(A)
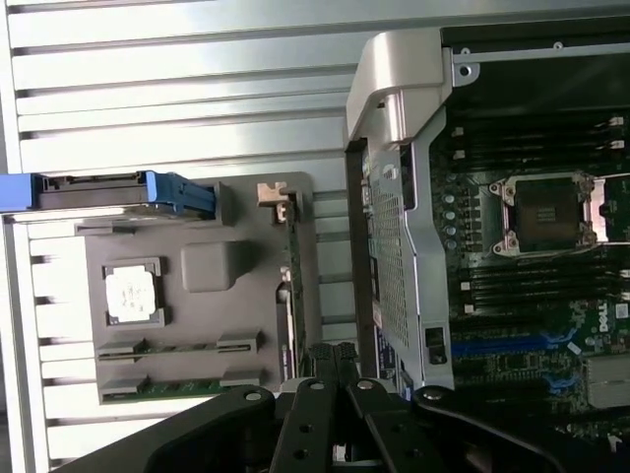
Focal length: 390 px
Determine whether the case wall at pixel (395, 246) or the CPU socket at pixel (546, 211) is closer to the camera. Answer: the case wall
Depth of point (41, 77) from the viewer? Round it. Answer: 37 centimeters
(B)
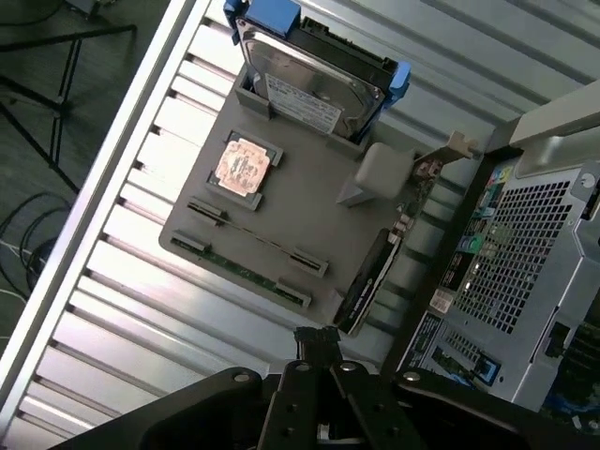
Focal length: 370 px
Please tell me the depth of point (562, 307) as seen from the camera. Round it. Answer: 21 centimeters
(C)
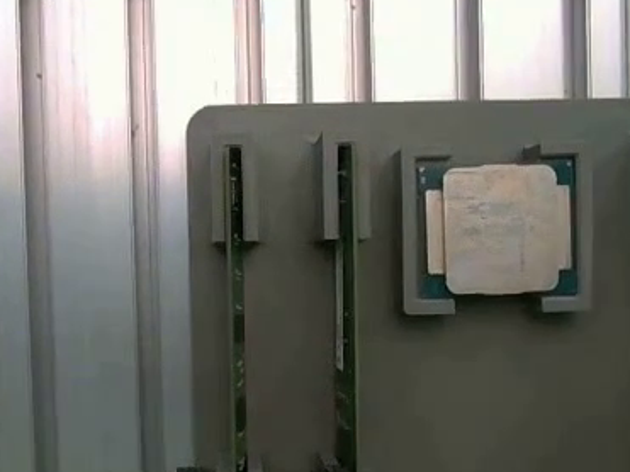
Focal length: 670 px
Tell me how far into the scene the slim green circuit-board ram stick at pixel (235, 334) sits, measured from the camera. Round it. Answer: 23 centimeters
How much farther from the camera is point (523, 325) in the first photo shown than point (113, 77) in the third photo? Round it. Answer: 11 centimeters
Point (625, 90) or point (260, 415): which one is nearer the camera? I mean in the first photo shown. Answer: point (260, 415)
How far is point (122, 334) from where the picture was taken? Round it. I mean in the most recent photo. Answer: 24 centimeters
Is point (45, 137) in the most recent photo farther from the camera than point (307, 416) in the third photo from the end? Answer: yes
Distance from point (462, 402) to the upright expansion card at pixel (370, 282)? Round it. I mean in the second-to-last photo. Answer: 21 centimeters
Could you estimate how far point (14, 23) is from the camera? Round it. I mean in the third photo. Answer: 24 centimeters
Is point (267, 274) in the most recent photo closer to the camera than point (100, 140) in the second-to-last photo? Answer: yes
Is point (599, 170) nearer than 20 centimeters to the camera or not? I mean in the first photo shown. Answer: no
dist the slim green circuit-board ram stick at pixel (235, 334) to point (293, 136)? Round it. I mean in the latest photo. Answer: 7 centimeters
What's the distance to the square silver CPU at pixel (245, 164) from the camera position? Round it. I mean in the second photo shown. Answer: 35 centimeters
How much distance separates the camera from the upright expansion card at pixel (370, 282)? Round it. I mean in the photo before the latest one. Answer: 29 centimeters
